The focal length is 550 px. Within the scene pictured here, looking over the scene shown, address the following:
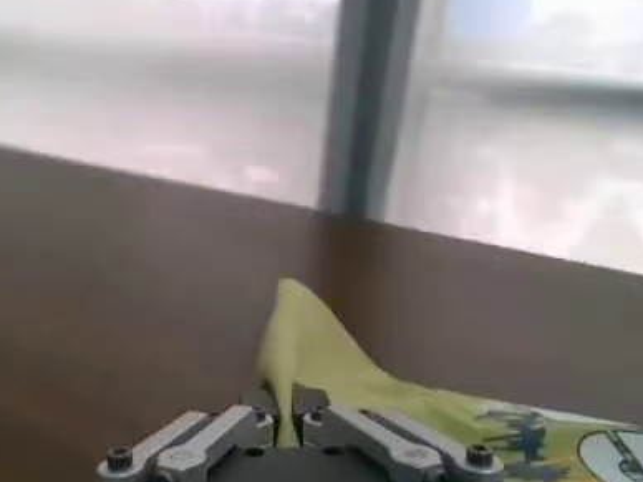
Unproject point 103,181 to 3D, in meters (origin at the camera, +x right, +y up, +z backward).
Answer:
(-0.321, 0.088, -0.775)

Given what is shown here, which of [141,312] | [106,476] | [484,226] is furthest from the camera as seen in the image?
[484,226]

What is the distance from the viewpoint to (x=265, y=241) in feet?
2.055

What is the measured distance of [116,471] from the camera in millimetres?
141

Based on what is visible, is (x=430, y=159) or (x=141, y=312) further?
(x=430, y=159)

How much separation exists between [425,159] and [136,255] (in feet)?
1.369

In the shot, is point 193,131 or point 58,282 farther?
point 193,131

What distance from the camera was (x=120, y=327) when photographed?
453 millimetres

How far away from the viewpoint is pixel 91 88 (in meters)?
0.902

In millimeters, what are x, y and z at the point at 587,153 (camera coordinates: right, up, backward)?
(324, 107, -718)

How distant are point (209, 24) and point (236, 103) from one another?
0.121 m

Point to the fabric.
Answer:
(305, 333)

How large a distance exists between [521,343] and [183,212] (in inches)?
16.56

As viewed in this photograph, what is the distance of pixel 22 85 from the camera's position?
934 mm

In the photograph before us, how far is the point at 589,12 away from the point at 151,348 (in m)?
0.618

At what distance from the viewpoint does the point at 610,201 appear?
2.370 ft

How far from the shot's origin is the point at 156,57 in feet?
2.796

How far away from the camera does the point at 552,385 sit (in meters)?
0.414
